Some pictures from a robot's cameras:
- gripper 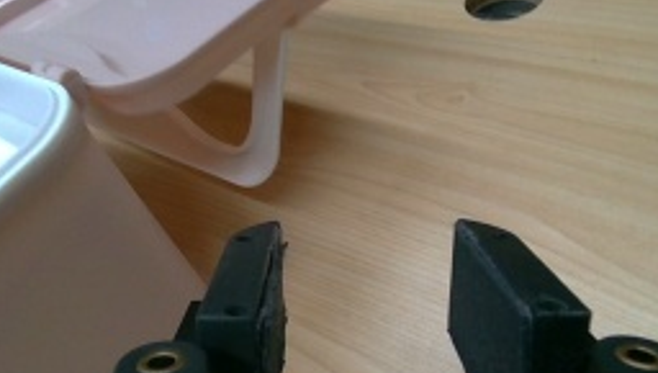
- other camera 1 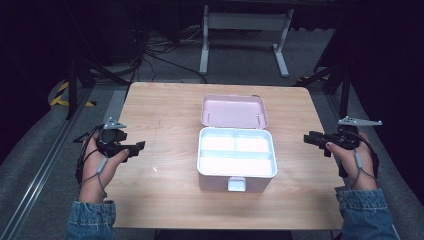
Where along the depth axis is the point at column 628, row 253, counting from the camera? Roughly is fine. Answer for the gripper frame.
approximately 234 millimetres
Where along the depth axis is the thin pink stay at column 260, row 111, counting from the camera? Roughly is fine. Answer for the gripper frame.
approximately 257 millimetres
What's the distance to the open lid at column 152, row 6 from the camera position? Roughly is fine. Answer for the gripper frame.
approximately 306 millimetres
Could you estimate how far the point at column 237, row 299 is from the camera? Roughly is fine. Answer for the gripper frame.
approximately 76 millimetres
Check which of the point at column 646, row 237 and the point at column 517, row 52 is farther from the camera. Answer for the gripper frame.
the point at column 517, row 52
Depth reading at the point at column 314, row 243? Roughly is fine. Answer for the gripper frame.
approximately 284 millimetres
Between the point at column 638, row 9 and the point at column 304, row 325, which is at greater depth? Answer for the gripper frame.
the point at column 638, row 9
